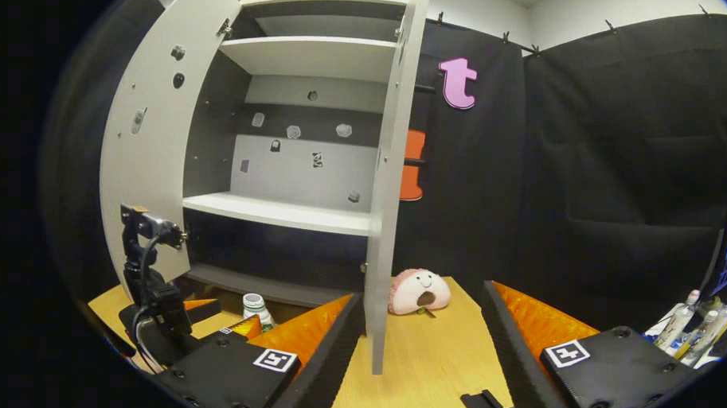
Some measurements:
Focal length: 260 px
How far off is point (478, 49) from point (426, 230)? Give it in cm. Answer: approx 103.0 centimetres
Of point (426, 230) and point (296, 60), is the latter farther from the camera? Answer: No.
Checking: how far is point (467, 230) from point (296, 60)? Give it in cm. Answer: About 98.1 centimetres apart.
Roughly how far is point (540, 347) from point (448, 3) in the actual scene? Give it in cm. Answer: Close to 224.3 centimetres.
